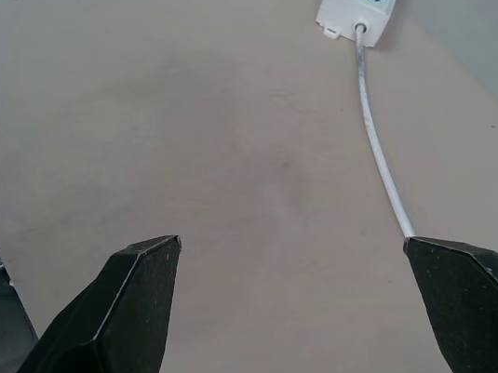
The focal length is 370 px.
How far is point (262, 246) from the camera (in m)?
0.24
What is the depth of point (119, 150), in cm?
24.0
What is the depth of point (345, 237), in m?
0.26
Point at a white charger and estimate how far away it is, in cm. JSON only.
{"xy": [346, 7], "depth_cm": 31.4}
